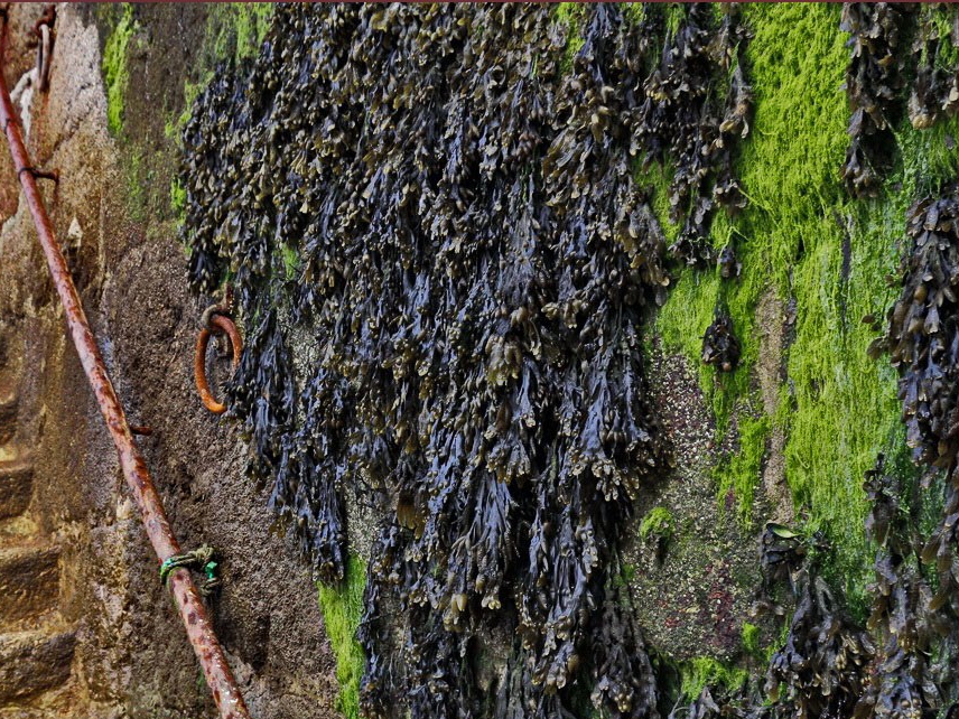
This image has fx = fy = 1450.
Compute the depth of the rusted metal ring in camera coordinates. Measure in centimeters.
298
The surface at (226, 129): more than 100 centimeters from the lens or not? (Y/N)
Y
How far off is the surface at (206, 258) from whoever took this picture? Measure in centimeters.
304
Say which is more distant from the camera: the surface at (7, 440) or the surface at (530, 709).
surface at (7, 440)
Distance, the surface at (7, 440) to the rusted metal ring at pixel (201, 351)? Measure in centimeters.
118
